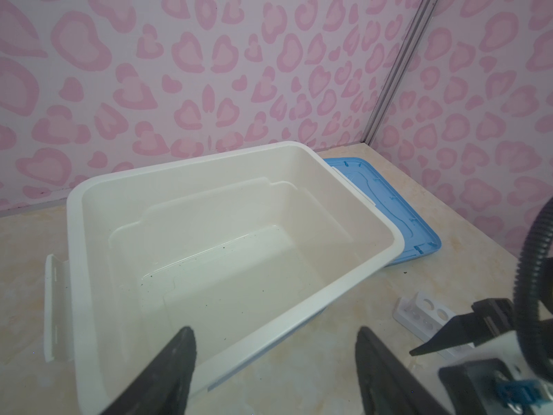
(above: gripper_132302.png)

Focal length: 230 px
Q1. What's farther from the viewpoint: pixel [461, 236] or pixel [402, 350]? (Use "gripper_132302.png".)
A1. pixel [461, 236]

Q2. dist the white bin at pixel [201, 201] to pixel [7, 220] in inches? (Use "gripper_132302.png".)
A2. 13.8

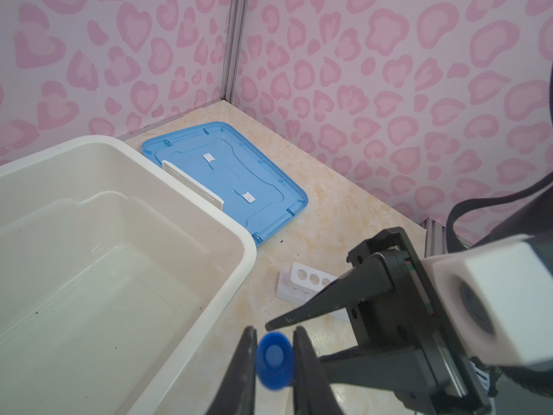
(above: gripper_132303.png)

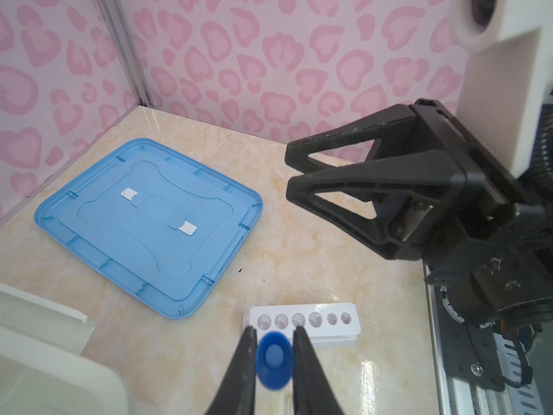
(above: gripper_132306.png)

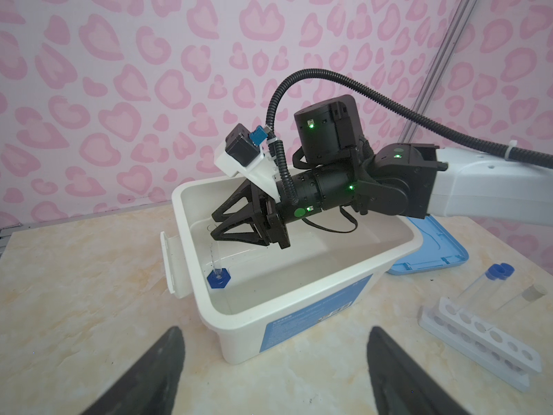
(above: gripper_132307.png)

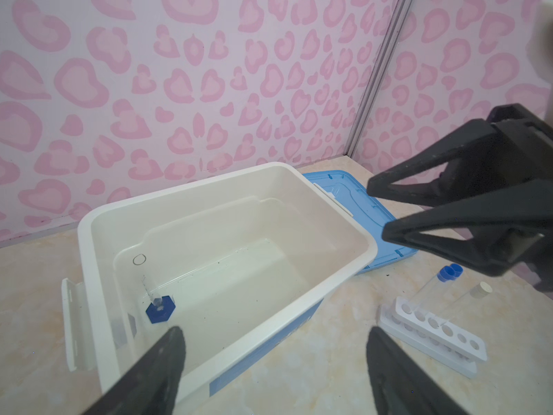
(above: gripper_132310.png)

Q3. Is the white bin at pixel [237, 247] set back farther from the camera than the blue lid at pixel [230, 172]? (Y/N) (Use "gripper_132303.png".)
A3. N

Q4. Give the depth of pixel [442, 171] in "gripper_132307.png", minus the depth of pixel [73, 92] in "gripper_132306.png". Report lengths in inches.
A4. -9.5

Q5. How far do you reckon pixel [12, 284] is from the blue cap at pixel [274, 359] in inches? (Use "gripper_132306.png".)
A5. 18.3

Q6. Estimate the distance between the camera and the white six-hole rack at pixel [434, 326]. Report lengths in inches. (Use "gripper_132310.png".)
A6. 15.4

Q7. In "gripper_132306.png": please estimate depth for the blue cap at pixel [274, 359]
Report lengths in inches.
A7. 2.9

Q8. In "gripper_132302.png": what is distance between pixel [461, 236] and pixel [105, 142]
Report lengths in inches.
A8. 32.6

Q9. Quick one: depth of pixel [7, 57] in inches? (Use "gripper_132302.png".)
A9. 12.4

